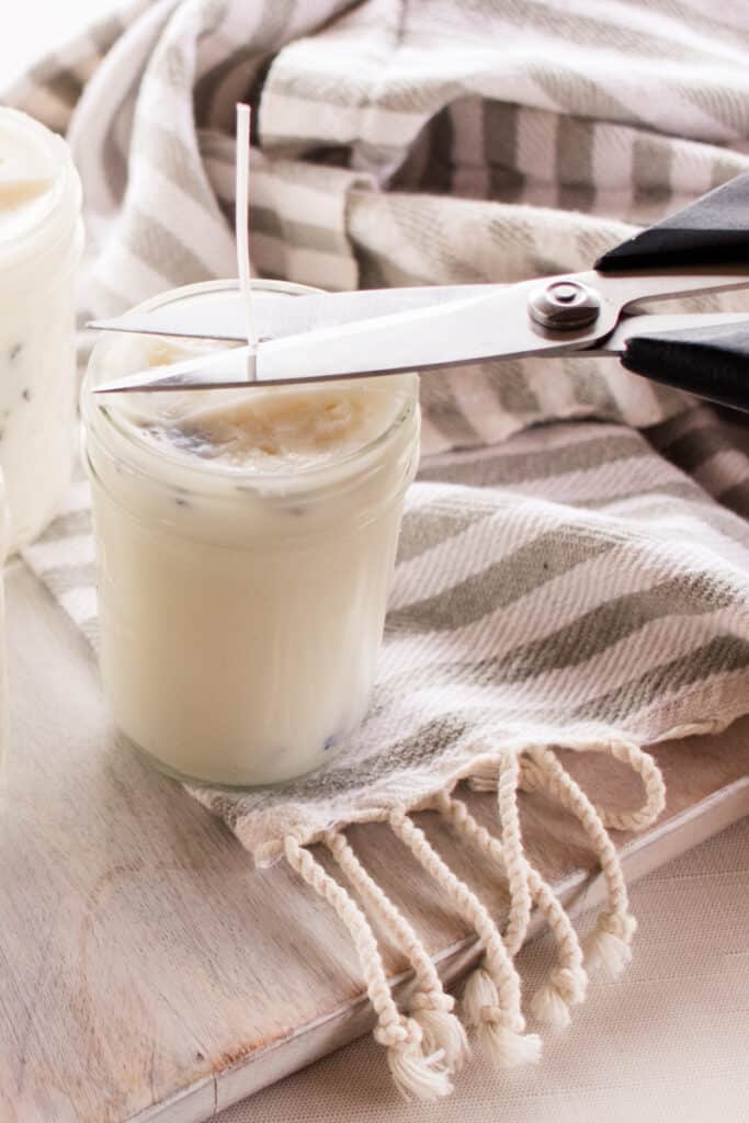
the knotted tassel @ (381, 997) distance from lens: 48 cm
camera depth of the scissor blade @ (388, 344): 48 cm
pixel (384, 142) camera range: 64 cm
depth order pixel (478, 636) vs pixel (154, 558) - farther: pixel (478, 636)
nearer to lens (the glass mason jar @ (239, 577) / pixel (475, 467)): the glass mason jar @ (239, 577)
